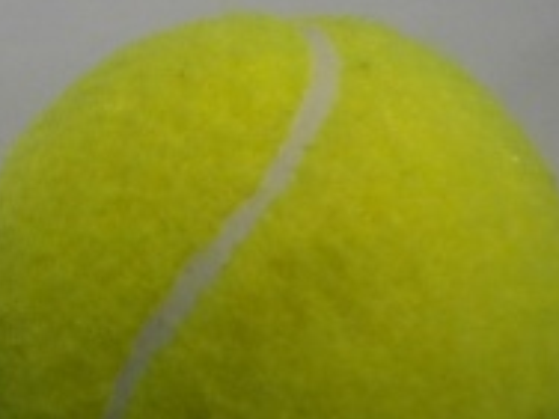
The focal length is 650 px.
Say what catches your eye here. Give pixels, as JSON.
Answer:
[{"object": "tennis ball", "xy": [278, 304]}]

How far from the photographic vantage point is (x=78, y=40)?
24.3cm

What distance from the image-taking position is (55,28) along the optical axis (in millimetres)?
242

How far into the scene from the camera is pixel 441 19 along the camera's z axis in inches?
12.33

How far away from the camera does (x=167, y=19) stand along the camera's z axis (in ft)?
0.858

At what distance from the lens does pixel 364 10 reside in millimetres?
299

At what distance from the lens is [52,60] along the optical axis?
0.235 m

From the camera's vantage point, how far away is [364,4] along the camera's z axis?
11.84 inches
